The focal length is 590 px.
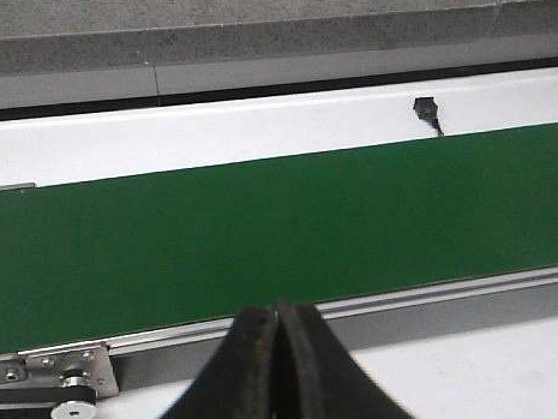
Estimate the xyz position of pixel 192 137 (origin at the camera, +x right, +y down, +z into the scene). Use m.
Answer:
(-0.090, -0.075, 0.614)

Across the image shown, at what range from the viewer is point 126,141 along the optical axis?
1.991ft

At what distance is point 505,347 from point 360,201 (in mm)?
157

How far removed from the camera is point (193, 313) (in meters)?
0.387

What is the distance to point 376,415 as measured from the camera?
0.077m

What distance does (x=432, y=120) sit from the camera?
63.8 centimetres

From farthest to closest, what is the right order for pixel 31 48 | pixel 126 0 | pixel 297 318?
pixel 126 0 > pixel 31 48 > pixel 297 318

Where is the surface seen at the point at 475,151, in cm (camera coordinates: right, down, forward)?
(16.7, -4.9, 50.2)

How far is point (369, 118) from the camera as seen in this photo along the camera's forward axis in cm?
64.3

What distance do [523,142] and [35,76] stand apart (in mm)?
471

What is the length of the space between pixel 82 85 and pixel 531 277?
467mm

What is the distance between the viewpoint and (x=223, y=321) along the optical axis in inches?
15.17

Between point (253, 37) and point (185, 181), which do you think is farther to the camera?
point (253, 37)

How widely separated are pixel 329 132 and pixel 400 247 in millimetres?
226

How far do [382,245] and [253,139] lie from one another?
9.15 inches

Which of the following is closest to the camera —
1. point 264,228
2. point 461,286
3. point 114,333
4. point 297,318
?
point 297,318

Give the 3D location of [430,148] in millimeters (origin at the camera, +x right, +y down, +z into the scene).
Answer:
(129, -52, 505)

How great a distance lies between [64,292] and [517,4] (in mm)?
538

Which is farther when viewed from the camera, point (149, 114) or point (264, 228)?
point (149, 114)

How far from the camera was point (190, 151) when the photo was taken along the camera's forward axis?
59.8cm

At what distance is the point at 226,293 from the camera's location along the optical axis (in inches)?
15.70

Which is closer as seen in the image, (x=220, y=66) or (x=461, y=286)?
(x=461, y=286)

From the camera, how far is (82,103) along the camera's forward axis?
0.635 metres
